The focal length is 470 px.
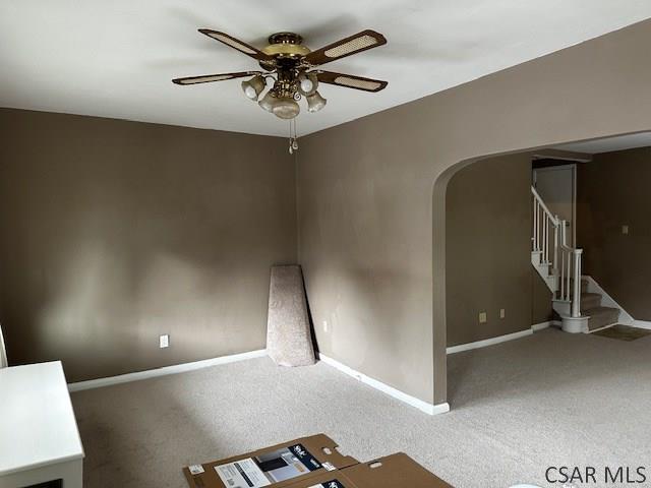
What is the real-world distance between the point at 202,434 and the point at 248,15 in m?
2.68

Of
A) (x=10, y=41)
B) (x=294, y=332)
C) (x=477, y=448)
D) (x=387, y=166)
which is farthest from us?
(x=294, y=332)

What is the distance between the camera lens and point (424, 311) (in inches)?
143

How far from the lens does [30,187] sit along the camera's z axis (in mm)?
3883

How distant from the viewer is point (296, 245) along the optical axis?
17.4 ft

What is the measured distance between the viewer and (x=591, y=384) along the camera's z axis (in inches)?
162

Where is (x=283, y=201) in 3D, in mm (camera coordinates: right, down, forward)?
(-464, -464, 5172)

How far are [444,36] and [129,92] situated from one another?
2.20 m

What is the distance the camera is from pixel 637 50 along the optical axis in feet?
7.35

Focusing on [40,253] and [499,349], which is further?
[499,349]

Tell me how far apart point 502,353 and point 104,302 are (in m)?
4.07

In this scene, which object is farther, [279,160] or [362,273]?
[279,160]

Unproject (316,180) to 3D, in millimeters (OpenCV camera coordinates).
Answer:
(-89, -658, 4871)

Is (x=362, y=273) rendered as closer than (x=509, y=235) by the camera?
Yes

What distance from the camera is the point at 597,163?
22.9ft

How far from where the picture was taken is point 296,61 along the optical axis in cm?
231

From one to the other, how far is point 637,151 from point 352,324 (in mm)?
4997

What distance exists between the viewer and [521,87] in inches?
111

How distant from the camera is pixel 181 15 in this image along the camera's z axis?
2121 mm

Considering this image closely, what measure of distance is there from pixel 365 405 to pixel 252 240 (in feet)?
6.94

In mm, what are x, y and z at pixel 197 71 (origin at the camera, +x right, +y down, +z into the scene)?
(-789, -1065, 2910)

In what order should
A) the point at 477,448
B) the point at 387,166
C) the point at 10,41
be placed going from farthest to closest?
the point at 387,166
the point at 477,448
the point at 10,41

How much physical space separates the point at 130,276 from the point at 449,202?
131 inches
